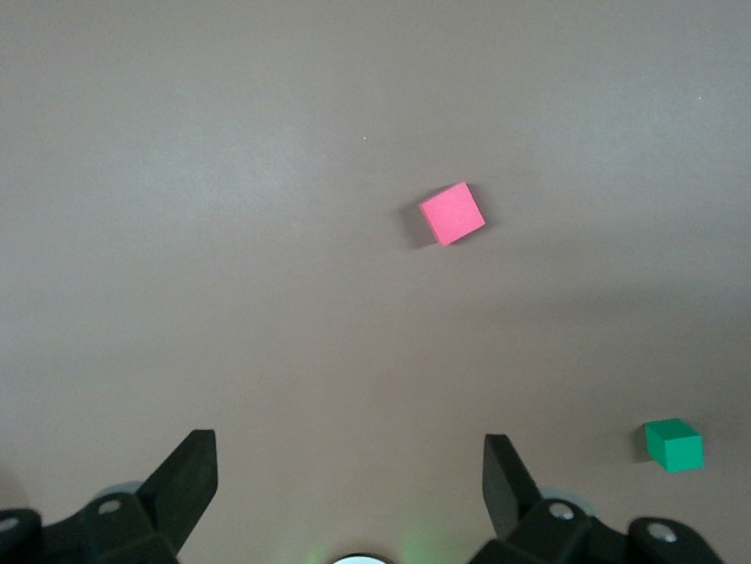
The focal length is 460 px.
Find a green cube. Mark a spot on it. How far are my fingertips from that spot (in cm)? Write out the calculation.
Where the fingertips would meet: at (350, 459), depth ≈ 16.4 cm
Green cube: at (674, 443), depth ≈ 61.4 cm
Forward = object depth − fingertip depth = 61.4 − 16.4 = 45.0 cm
Right of the fingertips ≈ 41.2 cm
Down from the fingertips ≈ 15.1 cm
Straight-line distance = √(forward² + right² + down²) = √(45.0² + 41.2² + 15.1²) = 62.9 cm
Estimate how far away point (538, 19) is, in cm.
56.8
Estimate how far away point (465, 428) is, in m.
0.675
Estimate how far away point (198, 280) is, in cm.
64.7
